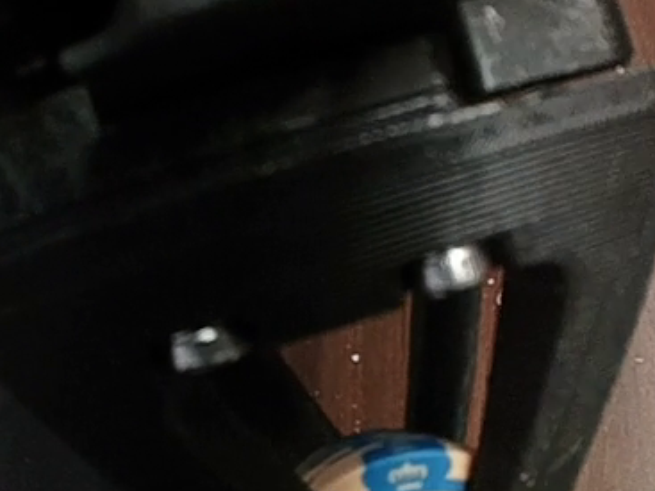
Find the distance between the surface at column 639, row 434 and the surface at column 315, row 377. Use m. roughly 0.146 m
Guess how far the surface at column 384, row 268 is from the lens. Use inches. roughly 1.9 in
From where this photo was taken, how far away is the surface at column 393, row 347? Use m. roughly 0.262 m
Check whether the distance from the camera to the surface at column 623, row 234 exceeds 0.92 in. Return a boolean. true
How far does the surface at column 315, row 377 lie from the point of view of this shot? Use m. roughly 0.271 m
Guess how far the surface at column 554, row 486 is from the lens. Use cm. roughly 6.2 cm
